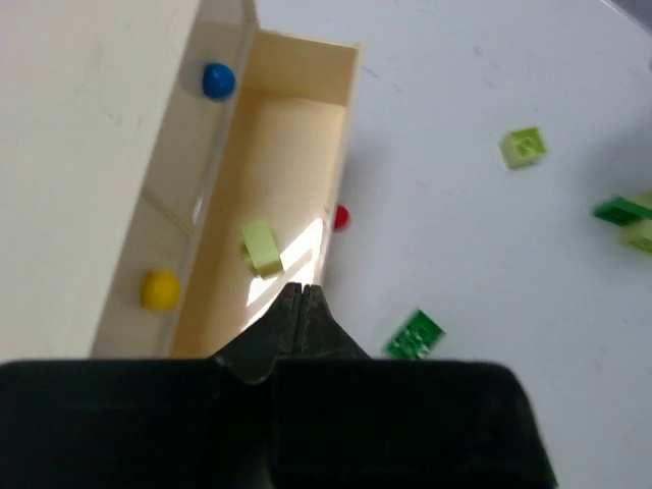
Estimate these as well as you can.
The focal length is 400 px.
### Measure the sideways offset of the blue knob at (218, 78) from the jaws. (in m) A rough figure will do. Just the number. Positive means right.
-0.04

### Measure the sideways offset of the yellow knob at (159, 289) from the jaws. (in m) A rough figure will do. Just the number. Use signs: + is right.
-0.06

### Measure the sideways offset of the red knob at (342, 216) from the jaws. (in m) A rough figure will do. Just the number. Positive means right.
0.02

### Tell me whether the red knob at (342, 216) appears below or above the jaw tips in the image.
above

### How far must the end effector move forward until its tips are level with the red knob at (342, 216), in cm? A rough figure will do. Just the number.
11

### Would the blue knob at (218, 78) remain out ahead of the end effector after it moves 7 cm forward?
yes

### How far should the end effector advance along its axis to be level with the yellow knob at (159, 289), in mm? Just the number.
15

